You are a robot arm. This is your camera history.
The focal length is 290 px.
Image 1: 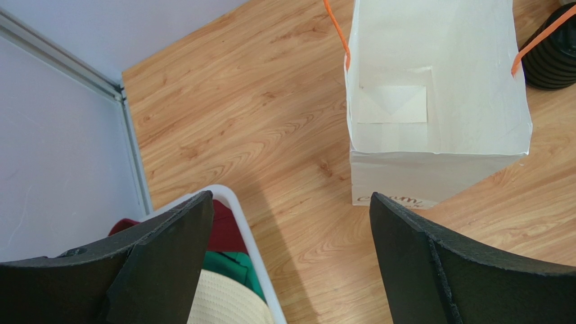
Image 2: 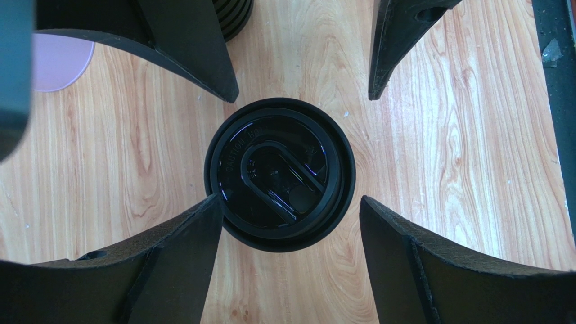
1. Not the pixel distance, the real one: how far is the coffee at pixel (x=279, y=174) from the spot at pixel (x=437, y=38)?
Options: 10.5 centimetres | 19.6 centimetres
19.6 centimetres
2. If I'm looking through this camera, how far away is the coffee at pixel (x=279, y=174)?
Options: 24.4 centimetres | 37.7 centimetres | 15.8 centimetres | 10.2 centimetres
15.8 centimetres
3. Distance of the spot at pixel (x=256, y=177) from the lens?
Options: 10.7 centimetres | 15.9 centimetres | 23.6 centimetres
15.9 centimetres
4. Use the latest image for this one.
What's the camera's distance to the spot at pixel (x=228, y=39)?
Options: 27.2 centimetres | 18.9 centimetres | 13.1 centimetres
27.2 centimetres
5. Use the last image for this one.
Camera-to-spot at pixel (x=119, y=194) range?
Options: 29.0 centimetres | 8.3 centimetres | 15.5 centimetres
29.0 centimetres
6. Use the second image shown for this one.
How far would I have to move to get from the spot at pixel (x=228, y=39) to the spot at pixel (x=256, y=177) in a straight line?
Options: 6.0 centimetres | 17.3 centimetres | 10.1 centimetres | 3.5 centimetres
17.3 centimetres
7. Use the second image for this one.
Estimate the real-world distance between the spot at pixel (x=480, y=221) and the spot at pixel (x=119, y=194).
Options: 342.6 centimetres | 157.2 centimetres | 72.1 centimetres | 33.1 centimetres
33.1 centimetres
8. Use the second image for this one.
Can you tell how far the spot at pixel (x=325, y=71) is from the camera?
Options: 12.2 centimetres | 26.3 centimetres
26.3 centimetres
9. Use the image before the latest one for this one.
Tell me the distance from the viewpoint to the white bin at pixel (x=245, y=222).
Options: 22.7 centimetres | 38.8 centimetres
38.8 centimetres
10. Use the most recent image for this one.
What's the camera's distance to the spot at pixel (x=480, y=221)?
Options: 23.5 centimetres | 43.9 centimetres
23.5 centimetres
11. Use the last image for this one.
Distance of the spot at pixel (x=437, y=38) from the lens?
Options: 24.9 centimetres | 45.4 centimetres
24.9 centimetres
